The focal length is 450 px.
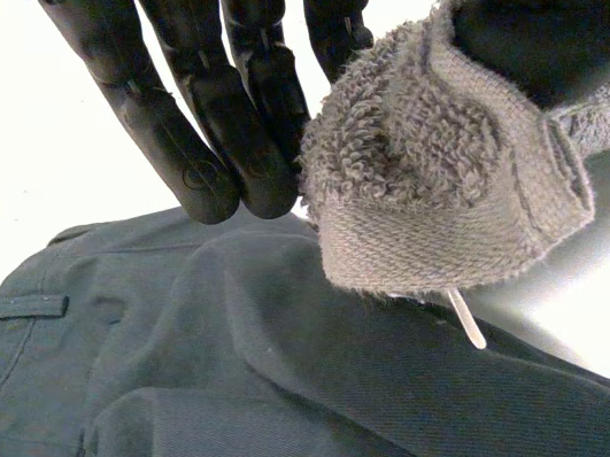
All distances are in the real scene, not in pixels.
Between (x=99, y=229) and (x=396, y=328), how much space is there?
22.9cm

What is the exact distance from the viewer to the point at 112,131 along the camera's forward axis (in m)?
0.558

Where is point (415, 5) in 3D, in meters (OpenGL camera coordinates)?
(0.157, 0.318, -0.629)

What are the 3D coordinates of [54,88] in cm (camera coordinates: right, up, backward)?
(-29.3, 16.4, -53.1)

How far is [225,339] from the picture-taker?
0.603ft

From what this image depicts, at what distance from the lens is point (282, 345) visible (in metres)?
0.147

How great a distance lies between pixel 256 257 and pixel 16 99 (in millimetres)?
488

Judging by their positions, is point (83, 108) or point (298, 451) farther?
point (83, 108)

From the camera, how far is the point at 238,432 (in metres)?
0.152

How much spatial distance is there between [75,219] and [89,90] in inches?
6.27

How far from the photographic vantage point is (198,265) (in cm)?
20.5

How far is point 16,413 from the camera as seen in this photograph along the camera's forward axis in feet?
0.772

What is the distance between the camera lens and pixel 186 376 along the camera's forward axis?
18.5 cm

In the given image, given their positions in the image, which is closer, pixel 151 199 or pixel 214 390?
pixel 214 390

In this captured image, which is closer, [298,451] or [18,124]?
[298,451]

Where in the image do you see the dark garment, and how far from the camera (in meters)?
(239,380), 0.171 meters

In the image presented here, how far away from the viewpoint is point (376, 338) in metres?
0.136

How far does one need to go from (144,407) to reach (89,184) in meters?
0.459
